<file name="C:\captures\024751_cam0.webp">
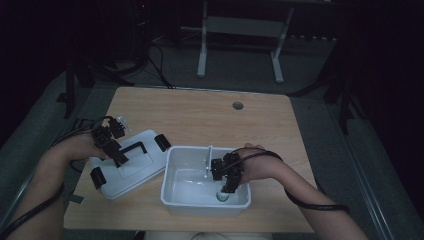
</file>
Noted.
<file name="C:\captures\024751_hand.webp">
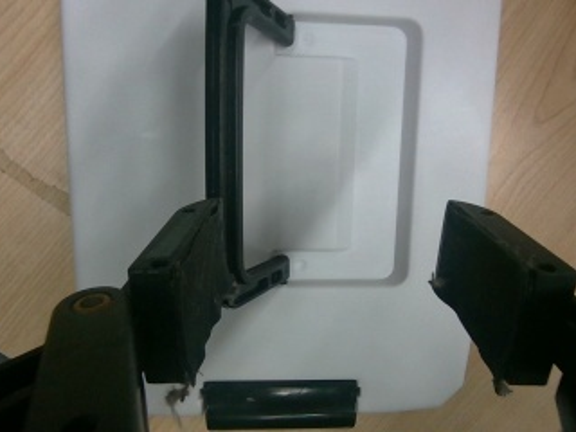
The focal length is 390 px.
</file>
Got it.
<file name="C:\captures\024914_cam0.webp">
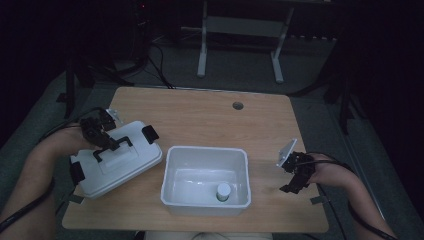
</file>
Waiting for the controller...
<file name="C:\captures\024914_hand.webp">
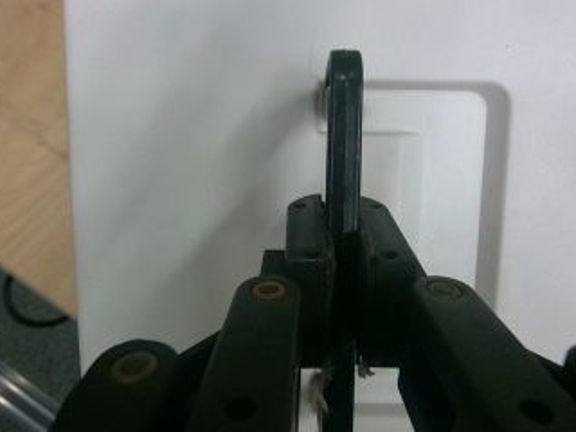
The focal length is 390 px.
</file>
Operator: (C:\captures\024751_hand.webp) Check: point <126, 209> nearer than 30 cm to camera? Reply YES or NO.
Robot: YES
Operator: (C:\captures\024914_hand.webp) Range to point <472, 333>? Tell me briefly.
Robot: Estimated at 6.0 cm.
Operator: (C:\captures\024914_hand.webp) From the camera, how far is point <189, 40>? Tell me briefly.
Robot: Estimated at 11.3 cm.
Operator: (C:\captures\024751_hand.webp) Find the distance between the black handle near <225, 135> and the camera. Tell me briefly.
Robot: That's 11.5 cm.
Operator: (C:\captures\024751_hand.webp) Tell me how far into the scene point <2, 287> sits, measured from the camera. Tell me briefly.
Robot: Its depth is about 19.3 cm.
